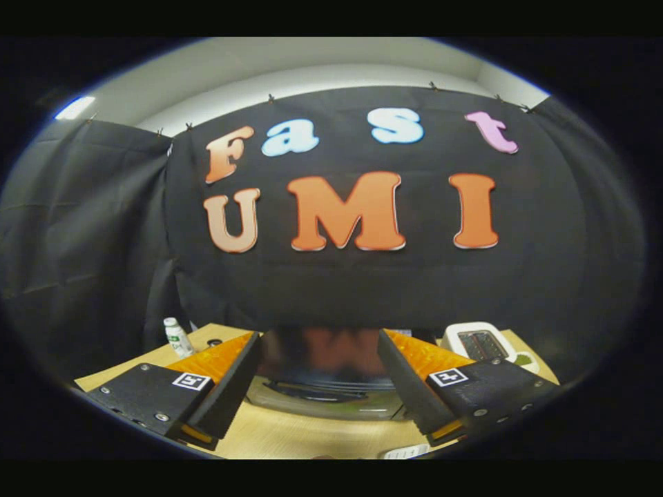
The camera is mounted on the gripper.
The spot at (185, 218) is more remote from the camera than the spot at (255, 124) by 138 mm.
The depth of the spot at (416, 272) is 680 mm.
The picture puts the spot at (352, 172) at a depth of 713 mm.
